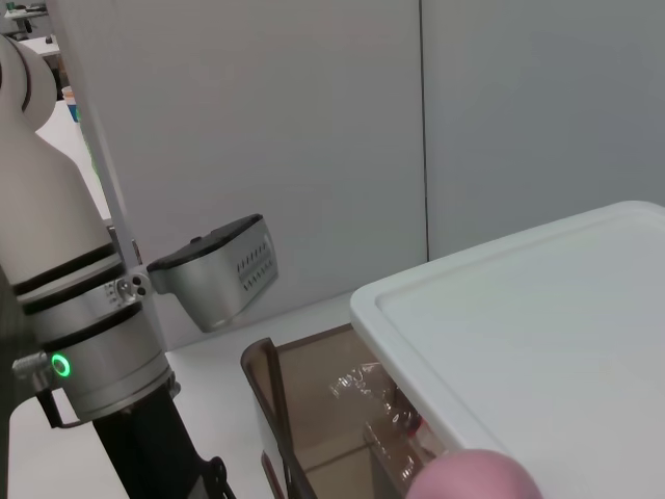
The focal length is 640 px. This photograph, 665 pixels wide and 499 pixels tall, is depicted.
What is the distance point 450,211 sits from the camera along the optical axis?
0.787 m

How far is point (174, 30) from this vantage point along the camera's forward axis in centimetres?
58.1

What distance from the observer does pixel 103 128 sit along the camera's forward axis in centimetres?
60.1

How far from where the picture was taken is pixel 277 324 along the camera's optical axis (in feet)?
2.418

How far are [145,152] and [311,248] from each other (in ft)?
0.765

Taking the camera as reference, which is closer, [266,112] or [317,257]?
[266,112]

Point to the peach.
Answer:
(473, 479)

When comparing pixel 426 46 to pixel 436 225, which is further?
pixel 436 225

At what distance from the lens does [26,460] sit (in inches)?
23.50

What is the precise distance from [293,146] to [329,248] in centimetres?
15.0

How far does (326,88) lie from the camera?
67.0 cm

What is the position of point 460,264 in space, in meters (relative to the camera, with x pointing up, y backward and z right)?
(-0.012, -0.369, 0.083)

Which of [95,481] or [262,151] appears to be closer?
[95,481]

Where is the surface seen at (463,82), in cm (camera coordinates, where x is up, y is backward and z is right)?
(17.1, -68.6, 15.7)

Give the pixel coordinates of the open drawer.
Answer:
[313, 417]

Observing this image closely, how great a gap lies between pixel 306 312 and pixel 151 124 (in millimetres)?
277

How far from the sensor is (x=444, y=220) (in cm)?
80.2

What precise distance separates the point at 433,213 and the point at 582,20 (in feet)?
0.965

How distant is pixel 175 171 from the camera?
0.649 m
